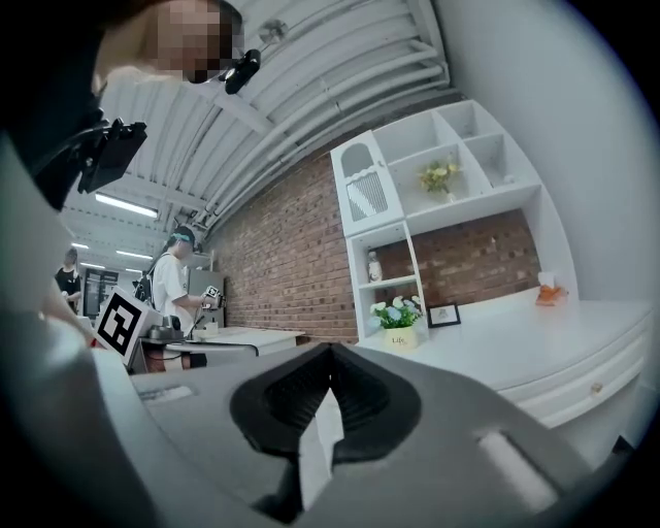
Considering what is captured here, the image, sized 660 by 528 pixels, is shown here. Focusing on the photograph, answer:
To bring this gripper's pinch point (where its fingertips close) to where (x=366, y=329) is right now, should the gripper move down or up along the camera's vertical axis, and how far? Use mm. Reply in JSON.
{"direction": "down", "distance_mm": 251}

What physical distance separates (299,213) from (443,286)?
1315 millimetres

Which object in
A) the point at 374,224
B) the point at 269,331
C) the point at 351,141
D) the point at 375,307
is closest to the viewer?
the point at 375,307

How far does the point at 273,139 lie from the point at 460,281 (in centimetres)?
194.4

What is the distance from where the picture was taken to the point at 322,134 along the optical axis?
1298 millimetres

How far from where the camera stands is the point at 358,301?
0.70m

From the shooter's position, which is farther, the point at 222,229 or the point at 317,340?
the point at 222,229

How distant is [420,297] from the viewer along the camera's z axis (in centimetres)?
55.8

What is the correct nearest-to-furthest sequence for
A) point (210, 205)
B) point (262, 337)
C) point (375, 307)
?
point (375, 307), point (262, 337), point (210, 205)

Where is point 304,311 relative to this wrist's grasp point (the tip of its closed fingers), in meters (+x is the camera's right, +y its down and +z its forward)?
(-0.213, 0.339, 1.142)

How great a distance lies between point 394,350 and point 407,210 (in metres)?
0.75

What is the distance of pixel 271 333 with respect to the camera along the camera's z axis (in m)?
1.20

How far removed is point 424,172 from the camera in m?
0.69

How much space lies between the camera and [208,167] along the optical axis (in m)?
1.73

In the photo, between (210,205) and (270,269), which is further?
(210,205)

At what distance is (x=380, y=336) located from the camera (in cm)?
66.6

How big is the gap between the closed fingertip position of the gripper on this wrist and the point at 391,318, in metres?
0.46

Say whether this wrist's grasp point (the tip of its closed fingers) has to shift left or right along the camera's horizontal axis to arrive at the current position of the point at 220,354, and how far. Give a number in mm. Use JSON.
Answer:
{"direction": "left", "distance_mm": 116}

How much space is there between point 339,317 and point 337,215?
31.03 inches

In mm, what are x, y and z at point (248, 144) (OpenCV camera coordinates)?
(-1073, -1545, 1574)

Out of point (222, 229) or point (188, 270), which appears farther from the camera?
point (222, 229)

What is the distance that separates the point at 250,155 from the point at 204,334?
1.84 metres

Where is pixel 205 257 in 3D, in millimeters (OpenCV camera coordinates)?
(-2157, -126, 2253)

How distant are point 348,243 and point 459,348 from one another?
0.63 metres

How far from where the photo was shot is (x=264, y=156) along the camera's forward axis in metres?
1.57

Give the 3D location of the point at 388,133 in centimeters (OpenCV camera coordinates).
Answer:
(35.9, -82.8, 77.9)

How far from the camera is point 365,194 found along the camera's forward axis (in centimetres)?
74.8
